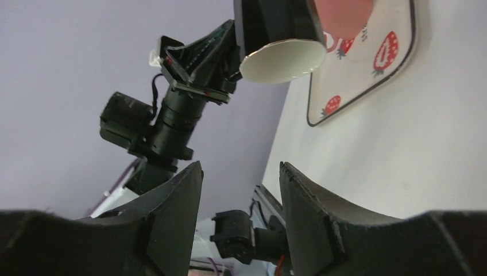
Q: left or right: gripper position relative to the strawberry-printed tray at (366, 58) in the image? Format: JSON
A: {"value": "left"}
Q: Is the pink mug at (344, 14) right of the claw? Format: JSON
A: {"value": true}
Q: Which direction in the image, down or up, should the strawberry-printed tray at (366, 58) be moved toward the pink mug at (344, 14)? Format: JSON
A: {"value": "up"}
